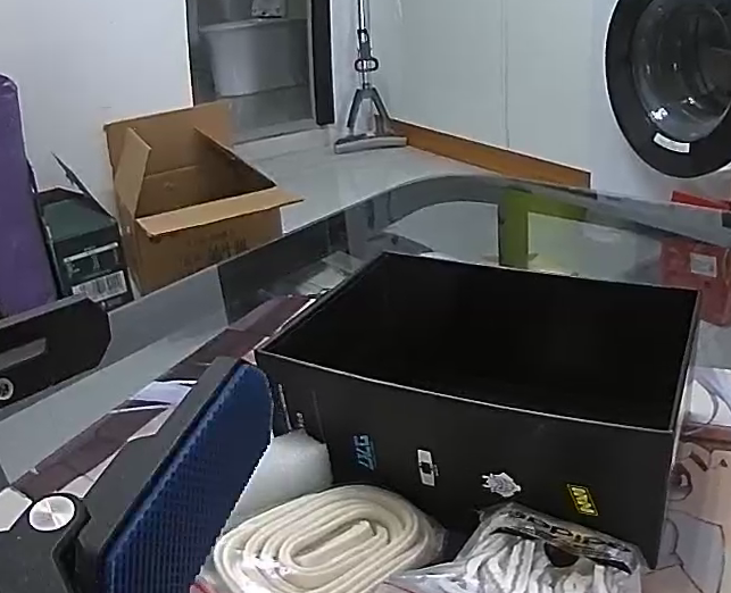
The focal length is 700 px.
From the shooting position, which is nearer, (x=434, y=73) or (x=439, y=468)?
(x=439, y=468)

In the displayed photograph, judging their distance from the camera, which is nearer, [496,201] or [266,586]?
[266,586]

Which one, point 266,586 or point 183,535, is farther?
point 266,586

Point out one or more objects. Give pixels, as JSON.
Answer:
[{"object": "open black box", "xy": [486, 385]}]

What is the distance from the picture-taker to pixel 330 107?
8.533 ft

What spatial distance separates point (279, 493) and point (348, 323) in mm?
105

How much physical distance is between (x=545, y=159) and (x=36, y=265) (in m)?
1.429

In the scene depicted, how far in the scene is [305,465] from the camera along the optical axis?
289mm

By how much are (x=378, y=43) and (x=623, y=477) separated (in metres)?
2.489

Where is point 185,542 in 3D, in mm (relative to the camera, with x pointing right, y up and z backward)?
(-26, -34, -90)

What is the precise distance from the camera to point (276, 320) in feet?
1.582

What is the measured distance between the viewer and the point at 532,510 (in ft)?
0.843

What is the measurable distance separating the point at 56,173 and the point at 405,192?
3.720 ft

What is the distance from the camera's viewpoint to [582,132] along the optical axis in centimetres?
181.4

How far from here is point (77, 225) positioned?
4.428 ft

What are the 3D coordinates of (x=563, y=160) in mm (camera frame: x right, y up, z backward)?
(566, 389, -1923)

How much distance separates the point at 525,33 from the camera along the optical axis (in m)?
1.878

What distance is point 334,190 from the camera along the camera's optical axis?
7.141ft
